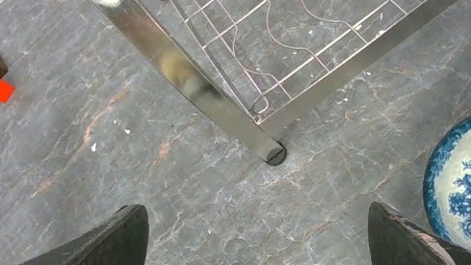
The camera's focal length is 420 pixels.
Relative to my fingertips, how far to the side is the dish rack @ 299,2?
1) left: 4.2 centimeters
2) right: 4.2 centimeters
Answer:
2
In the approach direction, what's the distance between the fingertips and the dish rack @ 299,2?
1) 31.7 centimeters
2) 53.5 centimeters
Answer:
1
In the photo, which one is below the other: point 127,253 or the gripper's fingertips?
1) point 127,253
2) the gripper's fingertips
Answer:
1
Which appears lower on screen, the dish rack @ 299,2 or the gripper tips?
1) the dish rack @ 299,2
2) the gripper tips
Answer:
2
